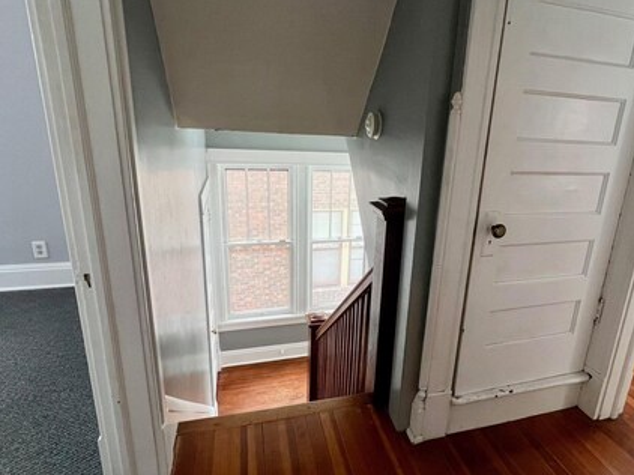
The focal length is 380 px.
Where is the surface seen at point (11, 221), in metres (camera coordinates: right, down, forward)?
(-2.03, -0.11, 2.96)

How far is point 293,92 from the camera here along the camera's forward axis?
6.42ft

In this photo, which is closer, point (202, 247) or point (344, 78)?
point (344, 78)

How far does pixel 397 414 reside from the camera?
1.58m

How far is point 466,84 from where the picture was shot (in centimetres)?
114

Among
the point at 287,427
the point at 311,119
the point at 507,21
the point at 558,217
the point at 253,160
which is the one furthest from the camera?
the point at 253,160

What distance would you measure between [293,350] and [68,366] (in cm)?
308

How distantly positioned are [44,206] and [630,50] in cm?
345

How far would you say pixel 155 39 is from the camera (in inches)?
62.9

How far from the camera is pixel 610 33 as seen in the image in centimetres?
118

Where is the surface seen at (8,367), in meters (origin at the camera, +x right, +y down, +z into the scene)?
(-1.50, 0.65, 2.17)

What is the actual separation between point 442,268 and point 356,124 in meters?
1.10

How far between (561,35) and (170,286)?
1727 millimetres

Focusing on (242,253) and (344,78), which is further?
(242,253)

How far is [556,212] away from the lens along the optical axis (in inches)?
53.2

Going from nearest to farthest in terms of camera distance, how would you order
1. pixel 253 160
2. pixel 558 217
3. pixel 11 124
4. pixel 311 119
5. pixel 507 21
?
1. pixel 507 21
2. pixel 558 217
3. pixel 311 119
4. pixel 11 124
5. pixel 253 160

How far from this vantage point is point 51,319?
8.70ft

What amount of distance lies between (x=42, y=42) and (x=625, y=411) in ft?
8.41

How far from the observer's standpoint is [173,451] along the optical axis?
61.3 inches

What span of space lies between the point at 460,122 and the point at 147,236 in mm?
1042

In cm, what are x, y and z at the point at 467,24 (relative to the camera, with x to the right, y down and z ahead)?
(46, -65, 111)

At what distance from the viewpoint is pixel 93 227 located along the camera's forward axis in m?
1.14

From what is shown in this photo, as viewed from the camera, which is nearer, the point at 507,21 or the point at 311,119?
the point at 507,21
